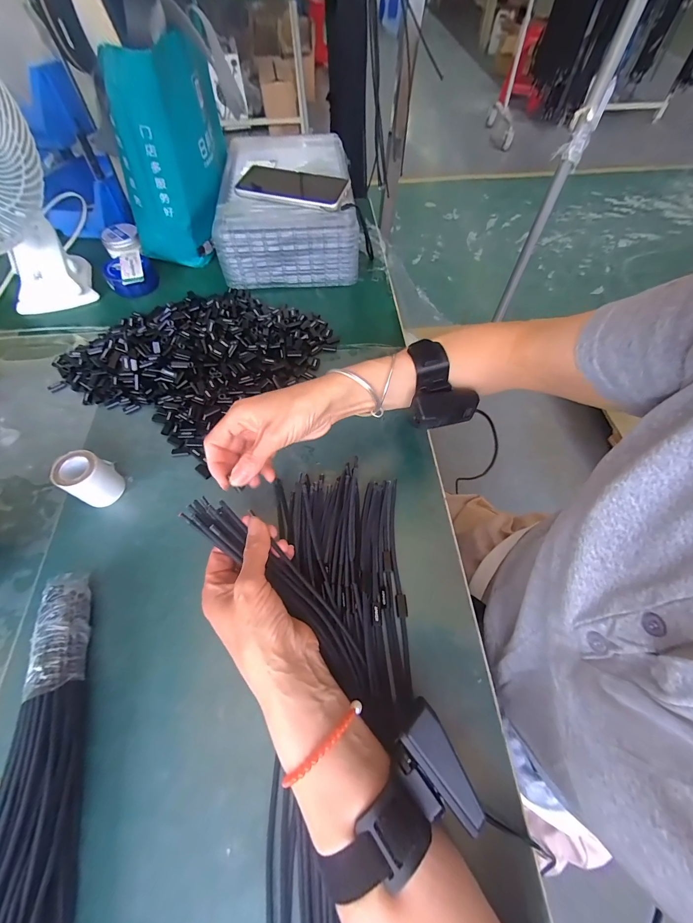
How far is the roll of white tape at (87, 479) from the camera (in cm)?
34.9
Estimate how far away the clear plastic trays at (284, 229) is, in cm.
58.0
